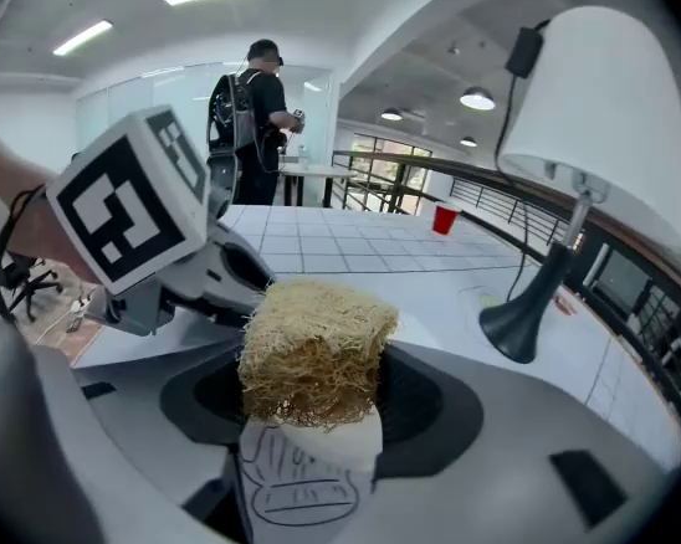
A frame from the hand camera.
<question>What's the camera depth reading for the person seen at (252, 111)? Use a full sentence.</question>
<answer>The person seen at (252, 111) sits 0.722 meters from the camera.</answer>
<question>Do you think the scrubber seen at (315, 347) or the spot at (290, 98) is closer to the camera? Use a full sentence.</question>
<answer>When the scrubber seen at (315, 347) and the spot at (290, 98) are compared by distance to the camera, the closer is the scrubber seen at (315, 347).</answer>
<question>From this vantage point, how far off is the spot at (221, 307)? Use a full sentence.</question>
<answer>The distance from the camera to the spot at (221, 307) is 0.115 meters.</answer>
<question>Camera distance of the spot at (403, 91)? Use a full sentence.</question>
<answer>Along the camera's viewing axis, the spot at (403, 91) is 3.266 meters out.</answer>
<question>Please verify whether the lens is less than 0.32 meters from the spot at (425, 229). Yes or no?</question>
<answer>No</answer>
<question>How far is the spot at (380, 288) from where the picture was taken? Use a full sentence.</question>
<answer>The scene depth at the spot at (380, 288) is 0.252 meters.</answer>
